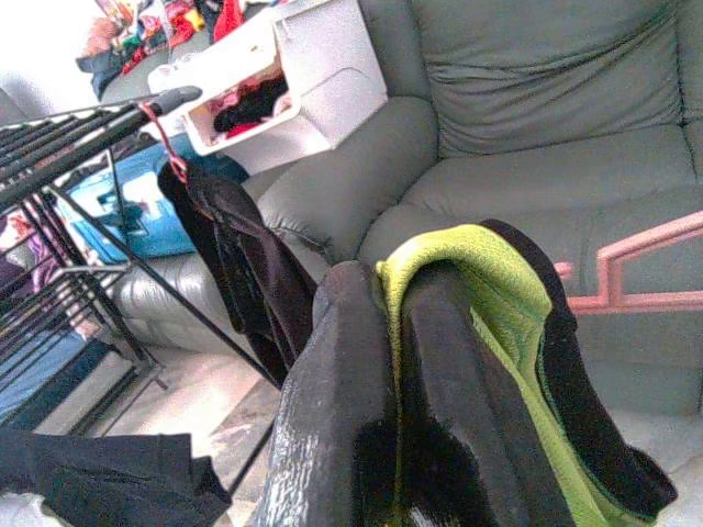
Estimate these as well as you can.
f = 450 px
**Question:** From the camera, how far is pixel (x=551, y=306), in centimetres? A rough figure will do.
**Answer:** 9

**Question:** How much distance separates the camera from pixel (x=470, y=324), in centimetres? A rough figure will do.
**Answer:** 7

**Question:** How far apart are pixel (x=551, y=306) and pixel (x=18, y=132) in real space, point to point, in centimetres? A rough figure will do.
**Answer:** 81

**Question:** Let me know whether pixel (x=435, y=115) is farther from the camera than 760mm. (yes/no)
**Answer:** Yes.

